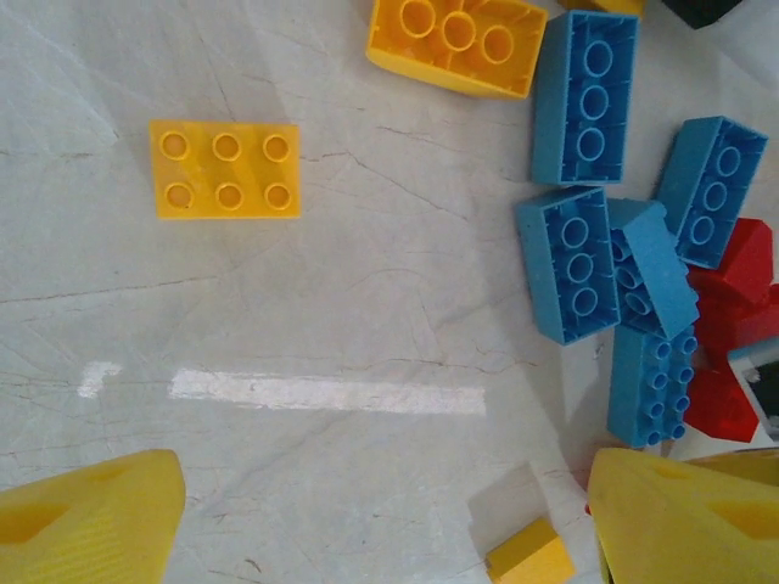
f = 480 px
Would a person facing the camera see the yellow-orange lego at 217,170 to the right of the yellow brick at 533,556?
A) no
B) yes
Answer:
B
If the arm is centered on the yellow-orange lego at 217,170 and needs to be centered on the yellow brick at 533,556, does it move left or right in the camera view?
A) left
B) right
Answer:
B
A robot ignoring depth compares the image sizes of the yellow brick at 533,556 and the yellow-orange lego at 217,170. Would it underestimate or overestimate the true size of the yellow-orange lego at 217,170 relative to the yellow brick at 533,556?
A) overestimate
B) underestimate
Answer:
A
Using screen coordinates where y increases downward, is the dy needed to move a cursor from the yellow-orange lego at 217,170 to the yellow brick at 533,556 negative or positive?
A) negative
B) positive
Answer:
B
